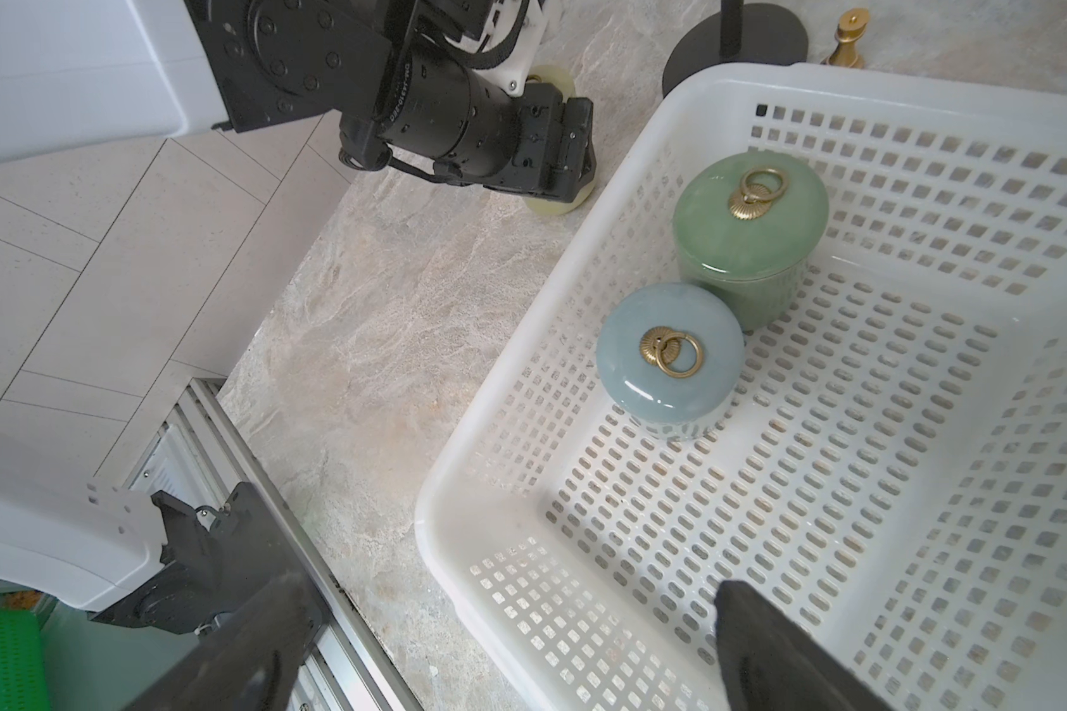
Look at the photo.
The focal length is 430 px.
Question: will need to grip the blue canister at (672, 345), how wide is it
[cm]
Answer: 8.3 cm

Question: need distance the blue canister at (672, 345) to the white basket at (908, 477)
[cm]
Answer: 16.4 cm

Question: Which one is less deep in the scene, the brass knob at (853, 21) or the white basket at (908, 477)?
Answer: the white basket

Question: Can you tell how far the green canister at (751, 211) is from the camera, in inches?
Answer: 9.5 in

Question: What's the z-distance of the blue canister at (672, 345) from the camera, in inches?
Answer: 9.5 in

